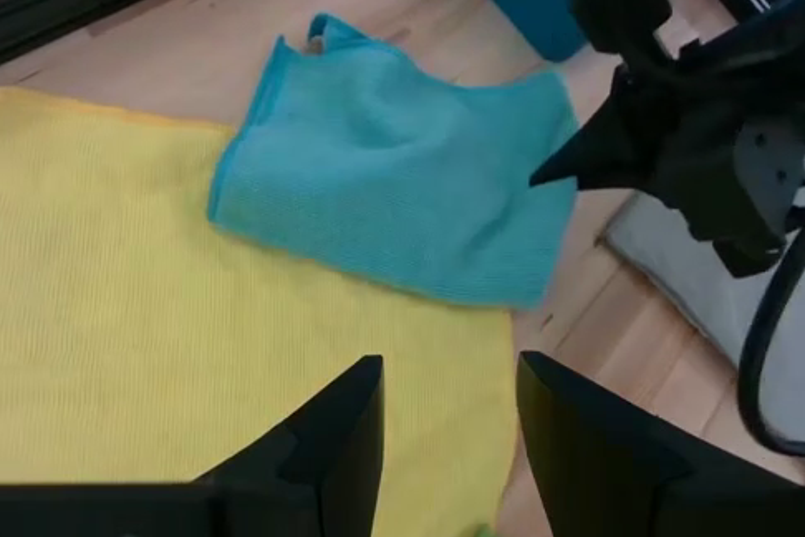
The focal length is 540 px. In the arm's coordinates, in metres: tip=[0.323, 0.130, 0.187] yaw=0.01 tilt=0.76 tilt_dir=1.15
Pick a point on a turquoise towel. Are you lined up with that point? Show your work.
Turquoise towel: at (381, 159)
Where the gripper would land, going straight down: (284, 432)
Gap right in the image ≈ 0.036 m
Gap up in the image ≈ 0.144 m
Image right, in the arm's axes = (cos(yaw), sin(yaw)) = (cos(0.01), sin(0.01)) = (1.000, 0.010)
Image up, in the arm's axes = (-sin(yaw), cos(yaw)) = (-0.010, 1.000)
Move = gap right × image right + gap up × image up = 0.036 × (1.000, 0.010) + 0.144 × (-0.010, 1.000) = (0.035, 0.144) m
Goal = tip + move = (0.323, 0.130) + (0.035, 0.144) = (0.358, 0.274) m
Distance to move = √(0.035² + 0.144²) = 0.148 m
Lined up (within 0.02 m)? 0.148 ≥ 0.02, so no
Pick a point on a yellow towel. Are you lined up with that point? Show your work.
Yellow towel: at (126, 337)
Where the gripper would land, going straight down: (284, 432)
Gap right in the image ≈ -0.080 m
Gap up in the image ≈ 0.044 m
Image right, in the arm's axes = (cos(yaw), sin(yaw)) = (cos(0.01), sin(0.01)) = (1.000, 0.010)
Image up, in the arm's axes = (-sin(yaw), cos(yaw)) = (-0.010, 1.000)
Move = gap right × image right + gap up × image up = -0.080 × (1.000, 0.010) + 0.044 × (-0.010, 1.000) = (-0.080, 0.043) m
Goal = tip + move = (0.323, 0.130) + (-0.080, 0.043) = (0.243, 0.173) m
Distance to move = √((-0.080)² + 0.043²) = 0.091 m
Lined up (within 0.02 m)? 0.091 ≥ 0.02, so no
